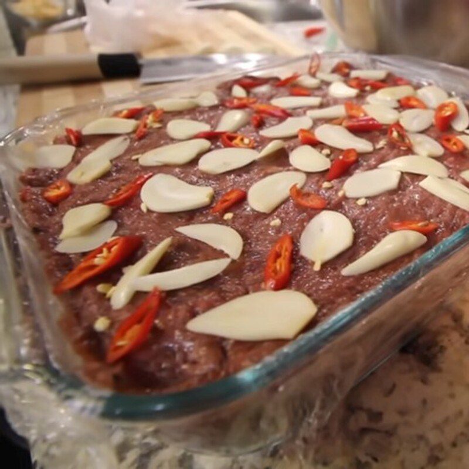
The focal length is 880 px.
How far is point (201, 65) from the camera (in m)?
0.420
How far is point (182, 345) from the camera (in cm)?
21.4
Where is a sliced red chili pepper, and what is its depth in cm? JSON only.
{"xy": [99, 262], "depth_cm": 23.6}
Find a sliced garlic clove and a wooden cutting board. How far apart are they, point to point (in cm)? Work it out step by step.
Sliced garlic clove: at (257, 316), depth ≈ 21.4 cm
Wooden cutting board: at (183, 45), depth ≈ 49.5 cm
Offset in the image plane ≈ 13.2 cm
Depth offset = 49.5 − 21.4 = 28.1 cm
Straight-line distance = √(offset in the image plane² + depth offset²) = √(13.2² + 28.1²) = 31.0 cm
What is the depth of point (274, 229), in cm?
25.4
